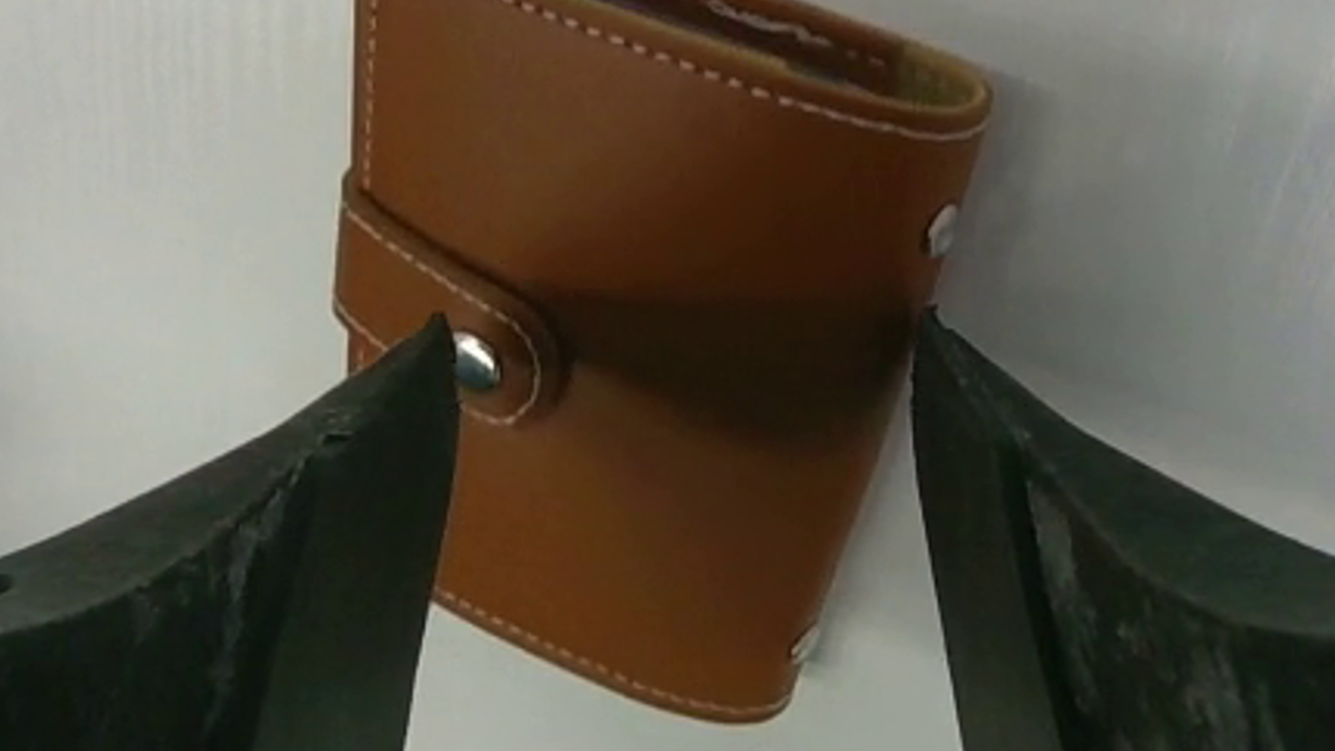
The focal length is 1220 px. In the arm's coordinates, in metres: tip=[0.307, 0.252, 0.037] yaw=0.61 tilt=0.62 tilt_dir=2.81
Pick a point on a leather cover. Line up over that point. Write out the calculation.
Leather cover: pixel (656, 175)
Going straight down, the gripper lands at: (685, 353)
Gap right in the picture ≈ -0.002 m
Gap up in the picture ≈ 0.023 m
Picture right, in the arm's axes = (cos(yaw), sin(yaw)) = (cos(0.61), sin(0.61)) = (0.820, 0.573)
Picture up, in the arm's axes = (-sin(yaw), cos(yaw)) = (-0.573, 0.820)
Move = gap right × picture right + gap up × picture up = -0.002 × (0.820, 0.573) + 0.023 × (-0.573, 0.820) = (-0.015, 0.018) m
Goal = tip + move = (0.307, 0.252) + (-0.015, 0.018) = (0.292, 0.270) m
Length of the move = √((-0.015)² + 0.018²) = 0.023 m
Lined up before moving (within 0.02 m)? 0.023 ≥ 0.02, so no
